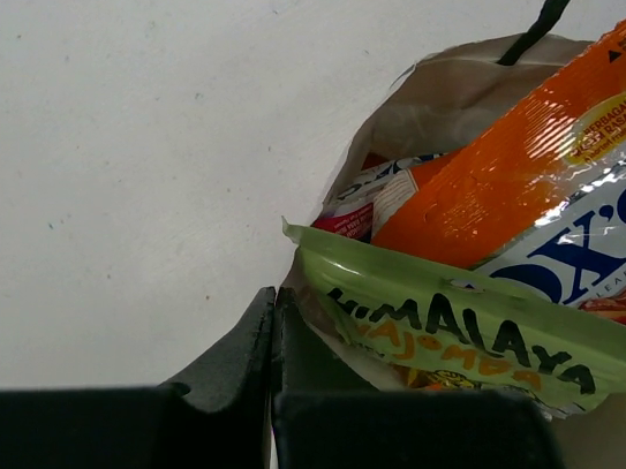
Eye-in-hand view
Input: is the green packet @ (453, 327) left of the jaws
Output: no
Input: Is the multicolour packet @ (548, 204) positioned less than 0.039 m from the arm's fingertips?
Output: no
